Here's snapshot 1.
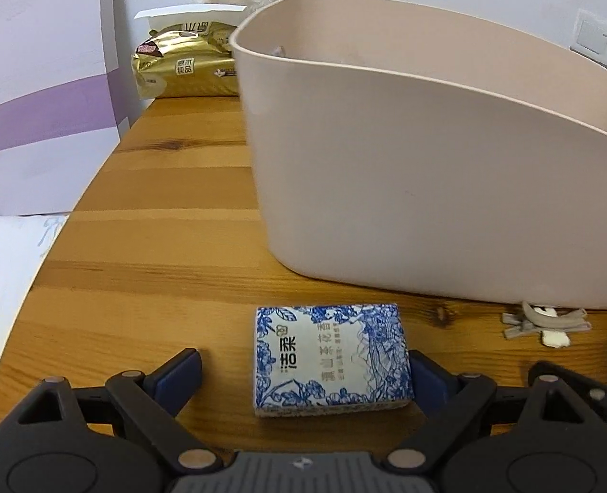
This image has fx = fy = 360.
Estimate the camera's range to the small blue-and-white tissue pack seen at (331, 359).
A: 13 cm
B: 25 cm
A
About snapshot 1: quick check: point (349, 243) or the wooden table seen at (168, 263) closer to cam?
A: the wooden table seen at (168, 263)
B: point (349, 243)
B
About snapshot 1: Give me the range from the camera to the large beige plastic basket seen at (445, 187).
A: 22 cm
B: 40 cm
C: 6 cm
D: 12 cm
D
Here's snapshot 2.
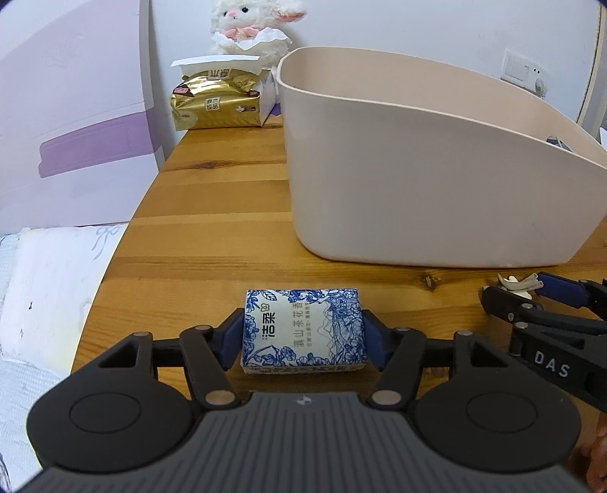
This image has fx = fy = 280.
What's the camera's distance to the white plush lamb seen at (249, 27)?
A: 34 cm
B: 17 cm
A
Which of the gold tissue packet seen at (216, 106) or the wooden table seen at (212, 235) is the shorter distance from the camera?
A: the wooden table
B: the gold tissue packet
A
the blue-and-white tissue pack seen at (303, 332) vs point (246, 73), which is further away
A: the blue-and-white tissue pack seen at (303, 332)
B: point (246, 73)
B
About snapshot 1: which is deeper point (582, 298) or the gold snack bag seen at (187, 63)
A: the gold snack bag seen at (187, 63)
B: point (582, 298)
A
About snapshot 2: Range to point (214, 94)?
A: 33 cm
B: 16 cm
A
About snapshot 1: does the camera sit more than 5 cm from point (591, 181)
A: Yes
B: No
A
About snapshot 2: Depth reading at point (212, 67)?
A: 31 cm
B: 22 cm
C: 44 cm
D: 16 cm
A
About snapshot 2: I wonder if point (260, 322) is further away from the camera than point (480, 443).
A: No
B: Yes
B
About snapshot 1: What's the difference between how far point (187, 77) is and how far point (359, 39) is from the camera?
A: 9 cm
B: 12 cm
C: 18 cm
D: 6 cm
A
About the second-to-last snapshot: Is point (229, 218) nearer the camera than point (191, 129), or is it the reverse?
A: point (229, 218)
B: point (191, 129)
A
